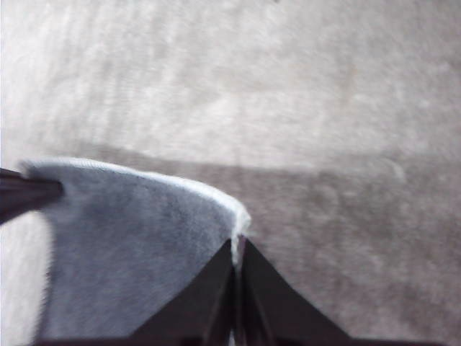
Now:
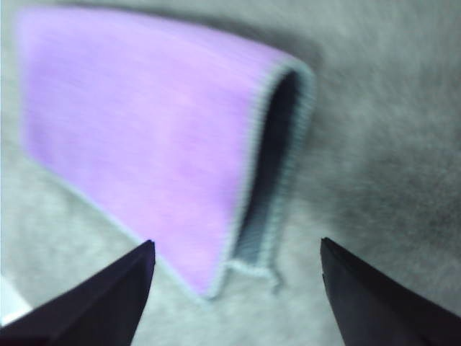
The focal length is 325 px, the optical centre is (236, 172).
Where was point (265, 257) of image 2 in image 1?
out of view
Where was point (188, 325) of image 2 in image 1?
out of view
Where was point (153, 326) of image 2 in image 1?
out of view
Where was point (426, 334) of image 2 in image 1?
on the gripper
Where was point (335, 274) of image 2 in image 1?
on the gripper
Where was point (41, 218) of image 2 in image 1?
out of view
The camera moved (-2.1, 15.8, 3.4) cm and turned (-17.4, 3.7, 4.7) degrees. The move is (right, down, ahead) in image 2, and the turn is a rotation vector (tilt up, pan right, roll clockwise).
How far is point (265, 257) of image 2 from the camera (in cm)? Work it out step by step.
In image 1: out of view, so can't triangulate
Depth by eye ≈ 15.0 cm
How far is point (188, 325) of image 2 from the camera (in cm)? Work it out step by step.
In image 1: out of view, so can't triangulate
Depth by eye ≈ 19.0 cm
